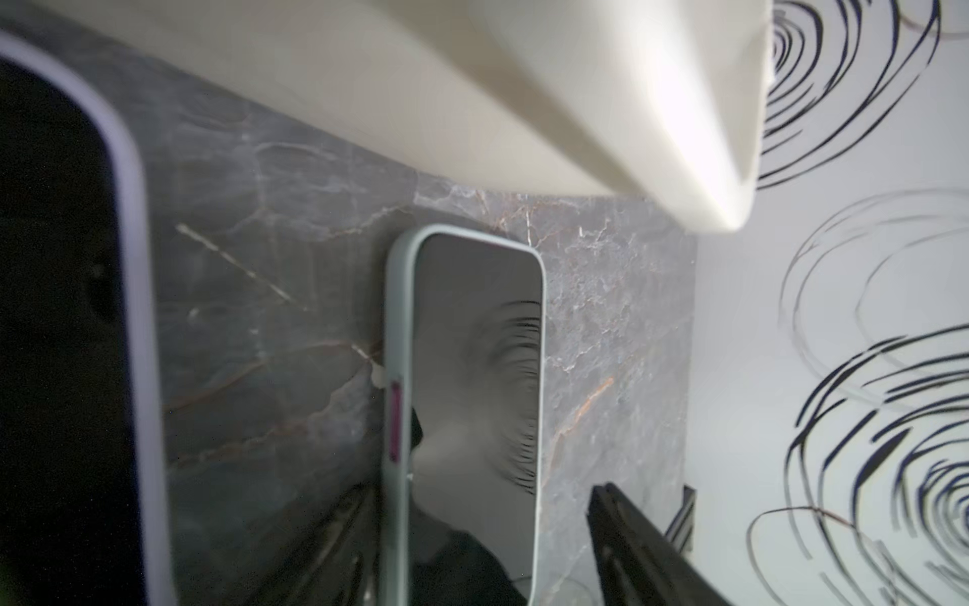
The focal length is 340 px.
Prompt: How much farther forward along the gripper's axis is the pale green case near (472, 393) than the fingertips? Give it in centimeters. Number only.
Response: 2.8

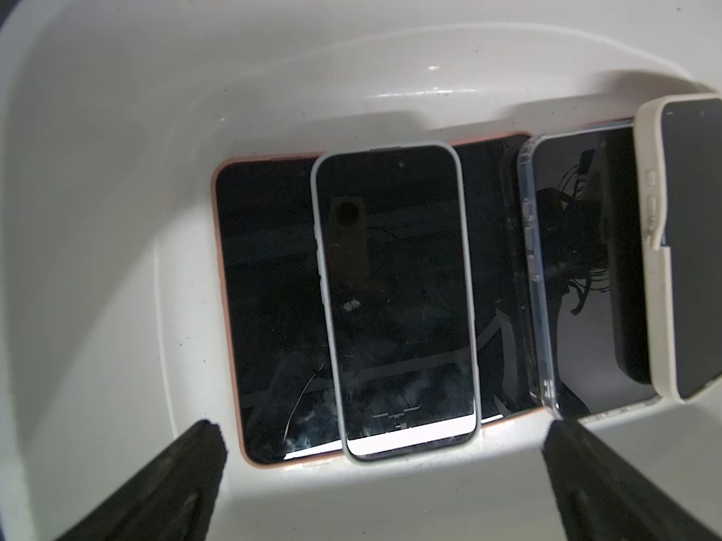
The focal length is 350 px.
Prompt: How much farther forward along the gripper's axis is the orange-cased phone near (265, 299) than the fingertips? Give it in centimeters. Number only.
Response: 7.4

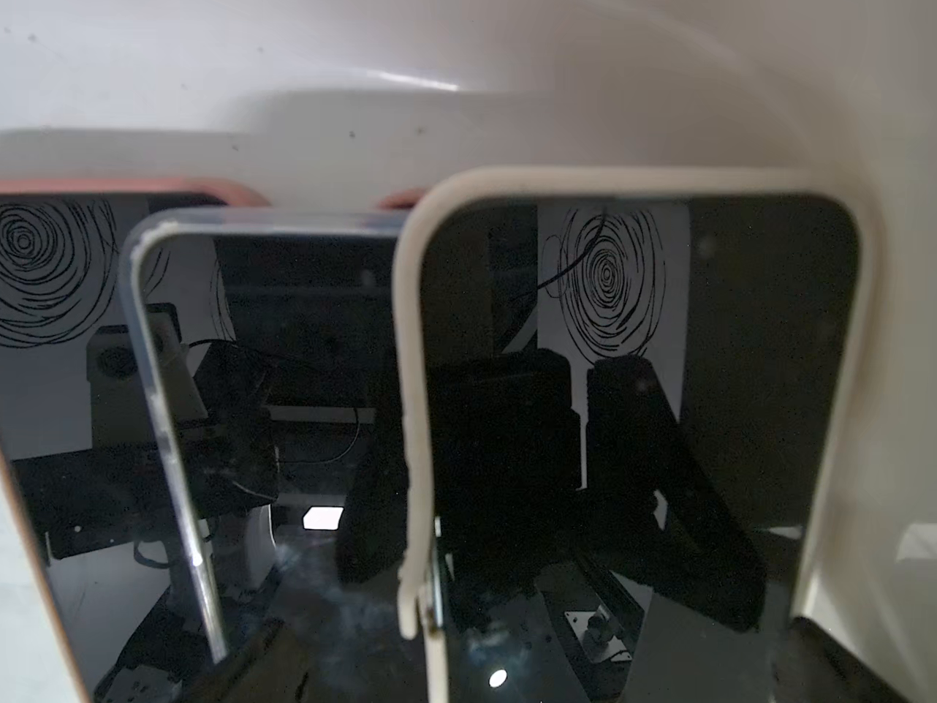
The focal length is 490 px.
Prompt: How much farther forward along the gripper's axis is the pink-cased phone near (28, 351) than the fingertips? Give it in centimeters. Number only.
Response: 3.3

